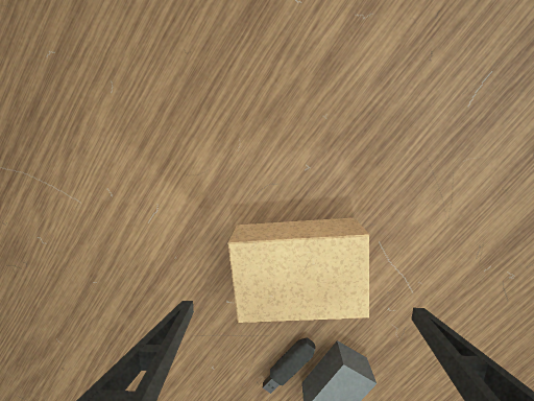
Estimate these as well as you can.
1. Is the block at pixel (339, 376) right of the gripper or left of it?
I'd say right.
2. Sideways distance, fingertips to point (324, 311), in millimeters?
17 mm to the right, roughly.
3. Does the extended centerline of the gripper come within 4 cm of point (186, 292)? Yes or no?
No.
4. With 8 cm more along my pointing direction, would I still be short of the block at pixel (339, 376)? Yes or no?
No.
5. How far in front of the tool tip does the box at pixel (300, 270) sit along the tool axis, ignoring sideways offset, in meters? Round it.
0.03 m or so.
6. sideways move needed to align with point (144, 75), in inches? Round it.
Maybe 4 in to the left.
